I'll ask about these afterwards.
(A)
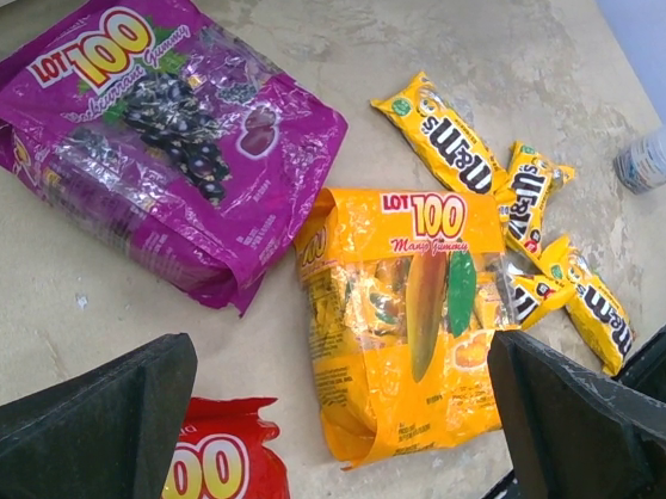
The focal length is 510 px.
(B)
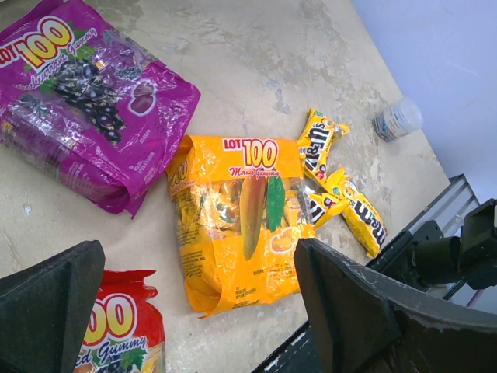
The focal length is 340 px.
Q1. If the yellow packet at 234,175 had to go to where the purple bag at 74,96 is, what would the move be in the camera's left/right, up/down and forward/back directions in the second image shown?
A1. 13.2 cm left, then 6.3 cm up, then 3.0 cm back

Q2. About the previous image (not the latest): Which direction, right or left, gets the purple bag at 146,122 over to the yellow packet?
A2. right

